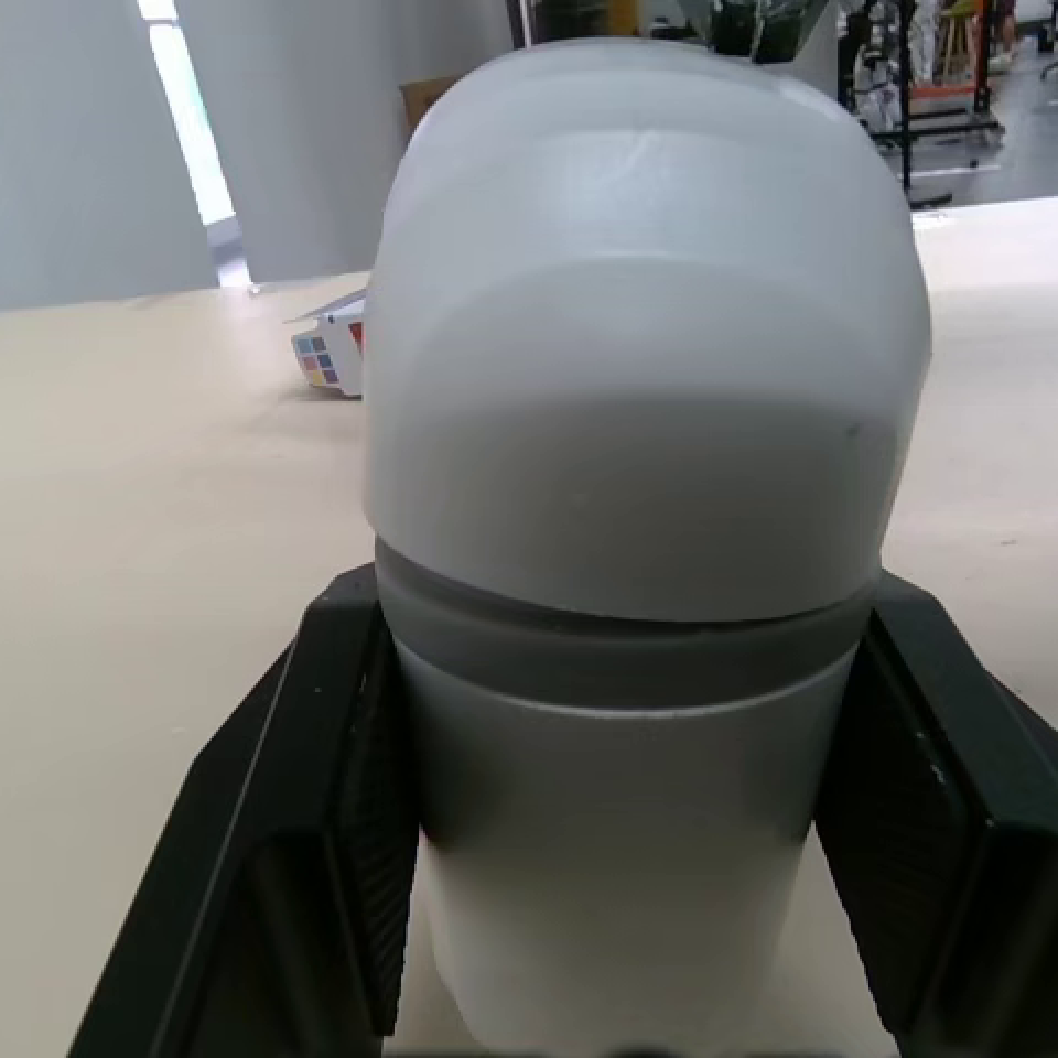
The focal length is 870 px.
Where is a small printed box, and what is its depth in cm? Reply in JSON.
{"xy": [327, 351], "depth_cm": 36.0}
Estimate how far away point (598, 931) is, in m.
0.080
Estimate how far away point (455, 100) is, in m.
0.072
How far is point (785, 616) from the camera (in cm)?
6.3
